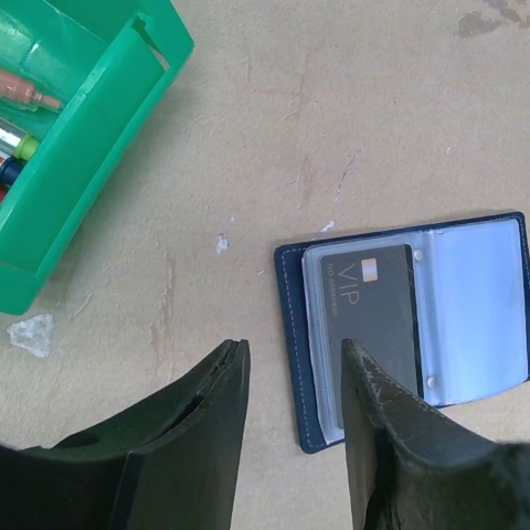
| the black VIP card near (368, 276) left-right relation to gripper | right |
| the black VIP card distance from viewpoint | 0.235 metres |
